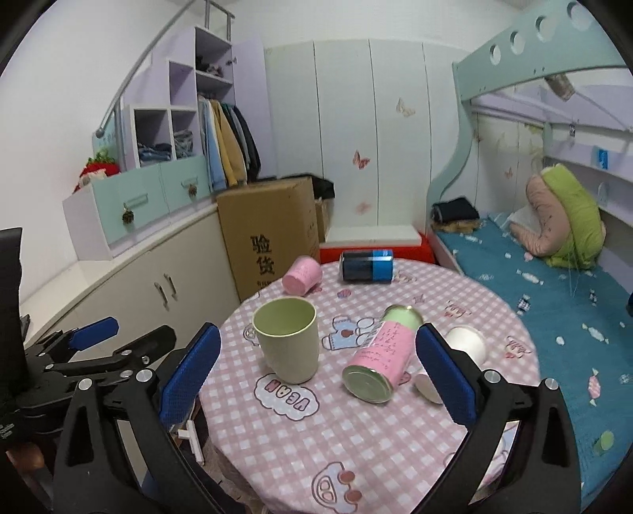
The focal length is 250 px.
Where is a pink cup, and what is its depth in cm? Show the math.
Location: (302, 275)
Endpoints: (290, 267), (312, 288)
Apparent span = sqrt((312 - 290)^2 + (288 - 267)^2) = 30 px
Actual span ≈ 6.1 cm
Distance = focal length * actual span / apparent span = 250 * 6.1 / 30 = 50.8 cm
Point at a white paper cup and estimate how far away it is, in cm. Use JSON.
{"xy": [467, 344], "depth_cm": 24.2}
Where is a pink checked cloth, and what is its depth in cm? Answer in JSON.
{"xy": [317, 443], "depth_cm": 21.6}
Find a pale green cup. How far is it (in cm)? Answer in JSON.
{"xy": [288, 344], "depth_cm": 25.5}
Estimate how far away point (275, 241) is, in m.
1.179
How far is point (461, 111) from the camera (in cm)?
127.3
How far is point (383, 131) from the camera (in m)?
1.491
